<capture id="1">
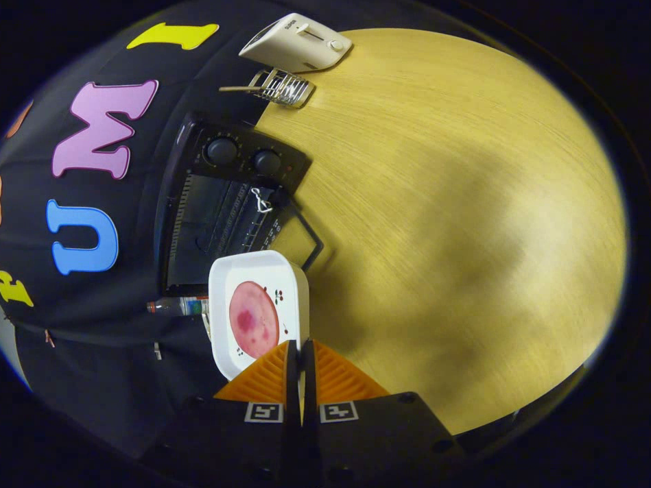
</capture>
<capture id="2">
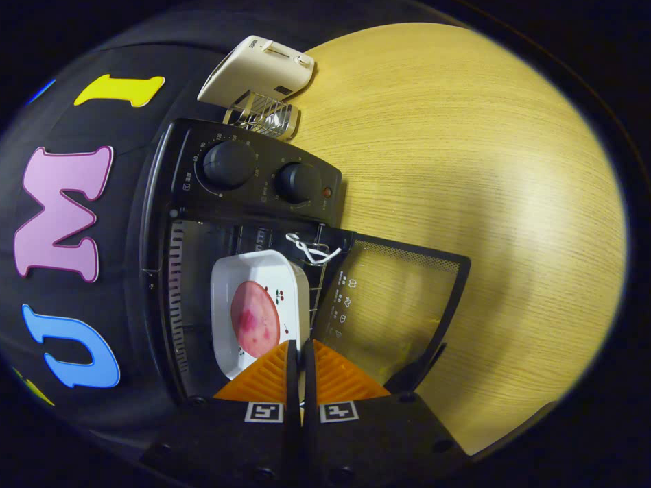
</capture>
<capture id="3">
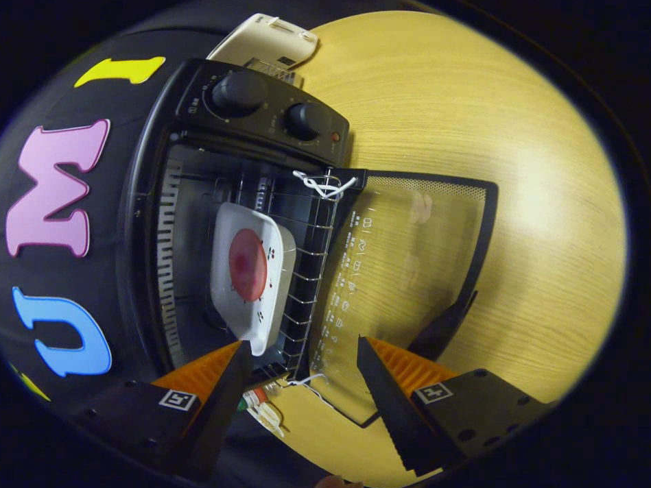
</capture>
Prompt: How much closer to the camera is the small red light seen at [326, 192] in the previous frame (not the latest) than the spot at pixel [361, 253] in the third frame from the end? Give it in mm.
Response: 40 mm

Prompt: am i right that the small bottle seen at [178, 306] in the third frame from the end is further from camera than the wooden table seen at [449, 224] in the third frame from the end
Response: yes

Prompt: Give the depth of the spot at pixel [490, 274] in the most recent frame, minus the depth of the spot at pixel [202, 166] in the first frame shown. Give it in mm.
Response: -90 mm

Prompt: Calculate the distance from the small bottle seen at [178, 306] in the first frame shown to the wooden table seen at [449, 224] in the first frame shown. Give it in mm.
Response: approximately 406 mm

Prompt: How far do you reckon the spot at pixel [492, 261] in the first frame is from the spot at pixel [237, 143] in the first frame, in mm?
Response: approximately 288 mm

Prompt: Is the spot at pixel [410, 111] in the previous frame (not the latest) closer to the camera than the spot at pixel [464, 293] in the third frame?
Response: no

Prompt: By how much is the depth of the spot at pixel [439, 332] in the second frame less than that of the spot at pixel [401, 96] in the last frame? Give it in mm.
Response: 32 mm

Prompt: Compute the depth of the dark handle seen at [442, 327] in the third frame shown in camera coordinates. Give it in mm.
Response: approximately 132 mm

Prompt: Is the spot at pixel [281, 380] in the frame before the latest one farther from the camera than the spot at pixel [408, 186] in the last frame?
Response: no

